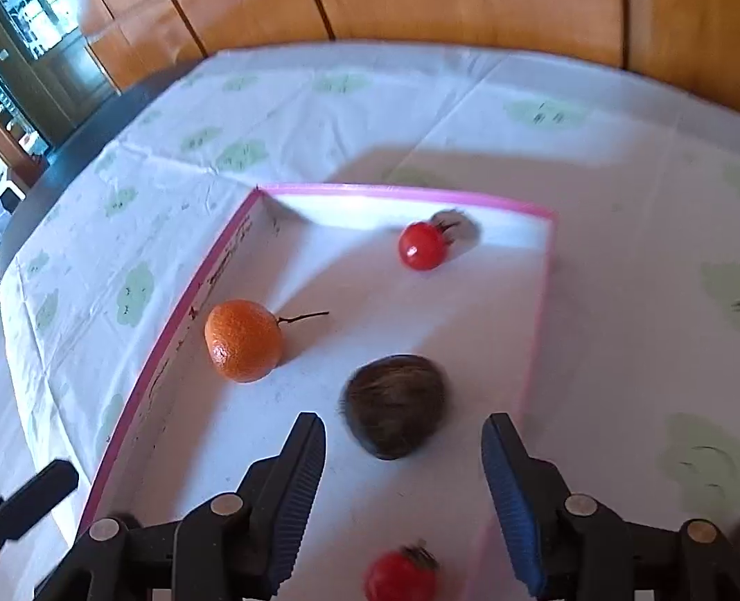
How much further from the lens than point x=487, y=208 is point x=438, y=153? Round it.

around 3 in

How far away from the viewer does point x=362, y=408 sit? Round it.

around 7 in

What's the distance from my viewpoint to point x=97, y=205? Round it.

around 18 in

